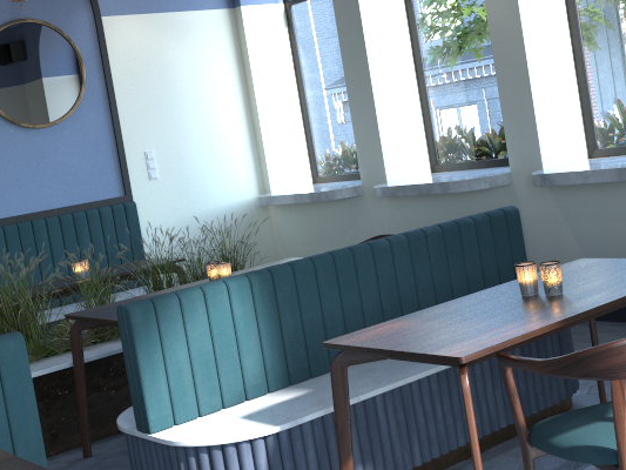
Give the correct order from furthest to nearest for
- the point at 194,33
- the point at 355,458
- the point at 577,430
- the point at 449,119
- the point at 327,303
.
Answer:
the point at 194,33 → the point at 449,119 → the point at 327,303 → the point at 355,458 → the point at 577,430

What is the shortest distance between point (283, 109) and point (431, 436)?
218 inches

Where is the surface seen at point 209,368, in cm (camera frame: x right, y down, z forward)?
(-41, 52, 417)

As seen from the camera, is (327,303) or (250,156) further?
(250,156)

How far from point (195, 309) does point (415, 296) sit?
115 centimetres

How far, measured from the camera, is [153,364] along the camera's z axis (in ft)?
13.2

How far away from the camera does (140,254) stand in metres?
8.63

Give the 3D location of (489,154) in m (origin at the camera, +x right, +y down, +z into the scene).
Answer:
(1.33, -0.61, 7.81)

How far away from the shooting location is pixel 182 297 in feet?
13.5

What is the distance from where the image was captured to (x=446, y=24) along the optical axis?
7895 mm

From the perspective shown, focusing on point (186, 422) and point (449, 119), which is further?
point (449, 119)

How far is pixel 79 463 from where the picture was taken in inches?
215

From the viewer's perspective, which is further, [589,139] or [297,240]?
[297,240]

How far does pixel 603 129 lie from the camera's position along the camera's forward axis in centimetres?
692

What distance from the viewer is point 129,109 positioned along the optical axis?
8667mm

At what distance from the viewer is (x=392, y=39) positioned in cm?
811

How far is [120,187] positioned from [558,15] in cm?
382

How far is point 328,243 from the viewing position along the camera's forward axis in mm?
8819

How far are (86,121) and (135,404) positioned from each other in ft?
15.7

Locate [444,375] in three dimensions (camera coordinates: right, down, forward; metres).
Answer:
(0.55, 0.58, 4.36)

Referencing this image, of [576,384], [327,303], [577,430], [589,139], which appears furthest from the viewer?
[589,139]

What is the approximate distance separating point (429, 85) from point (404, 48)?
1.15 ft

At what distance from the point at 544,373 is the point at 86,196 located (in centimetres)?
599
